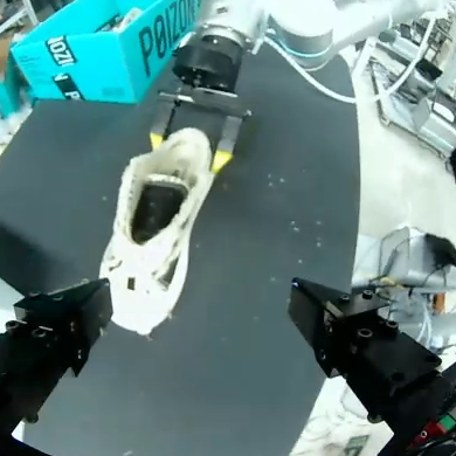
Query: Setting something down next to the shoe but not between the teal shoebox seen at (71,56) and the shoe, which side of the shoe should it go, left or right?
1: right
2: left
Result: 1
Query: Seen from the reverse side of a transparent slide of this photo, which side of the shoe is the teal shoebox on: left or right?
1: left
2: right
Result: 2
